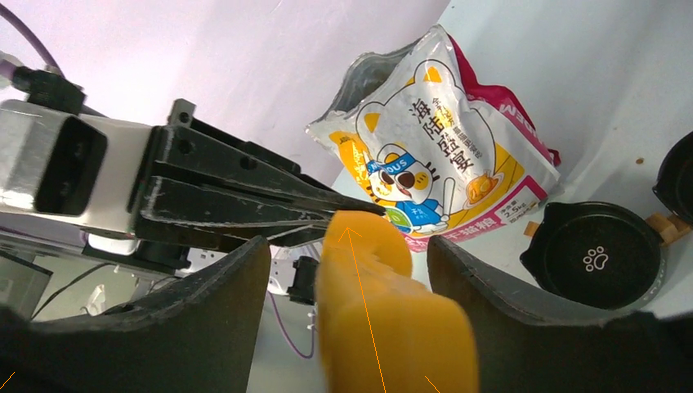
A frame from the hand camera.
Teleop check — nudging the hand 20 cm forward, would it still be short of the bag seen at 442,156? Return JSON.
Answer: {"value": true}
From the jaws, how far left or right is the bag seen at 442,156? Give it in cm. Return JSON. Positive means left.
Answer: {"left_cm": -11.7}
